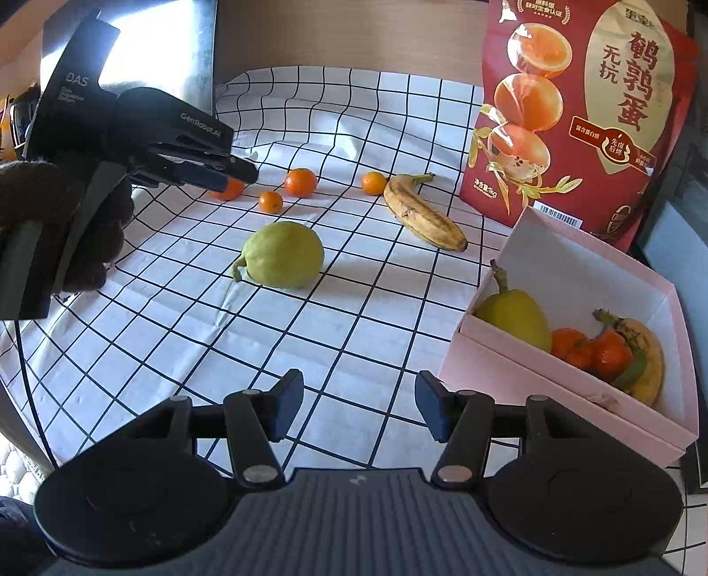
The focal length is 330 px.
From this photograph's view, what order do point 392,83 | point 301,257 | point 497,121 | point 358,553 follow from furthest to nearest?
point 392,83, point 497,121, point 301,257, point 358,553

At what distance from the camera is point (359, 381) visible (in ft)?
0.73

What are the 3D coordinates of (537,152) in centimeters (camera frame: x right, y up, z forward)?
(20.4, 16.8, 30.8)

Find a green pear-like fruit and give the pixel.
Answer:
(283,255)

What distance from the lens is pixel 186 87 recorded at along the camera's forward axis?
366 millimetres

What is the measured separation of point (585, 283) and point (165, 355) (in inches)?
15.91

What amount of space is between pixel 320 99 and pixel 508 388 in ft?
1.60

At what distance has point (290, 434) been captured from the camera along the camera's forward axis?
190mm

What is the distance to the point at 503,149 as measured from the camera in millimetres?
338

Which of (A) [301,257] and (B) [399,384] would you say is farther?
(A) [301,257]

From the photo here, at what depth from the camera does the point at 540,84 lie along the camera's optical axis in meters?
0.26

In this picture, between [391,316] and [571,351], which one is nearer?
[571,351]

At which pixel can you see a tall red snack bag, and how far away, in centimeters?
(575, 111), 25.5 centimeters

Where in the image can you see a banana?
(651, 359)

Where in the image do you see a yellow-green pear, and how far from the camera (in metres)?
(516,319), 0.189 metres

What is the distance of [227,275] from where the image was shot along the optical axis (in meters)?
0.29

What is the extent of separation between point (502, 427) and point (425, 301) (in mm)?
204

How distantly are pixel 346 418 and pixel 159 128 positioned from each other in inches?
8.34

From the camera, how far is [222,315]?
25.9 centimetres

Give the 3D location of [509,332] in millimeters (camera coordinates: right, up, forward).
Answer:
(93, -20, 187)

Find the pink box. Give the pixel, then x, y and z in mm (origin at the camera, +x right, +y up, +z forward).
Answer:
(553, 386), at (113, -50, 163)

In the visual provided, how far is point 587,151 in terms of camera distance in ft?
0.89
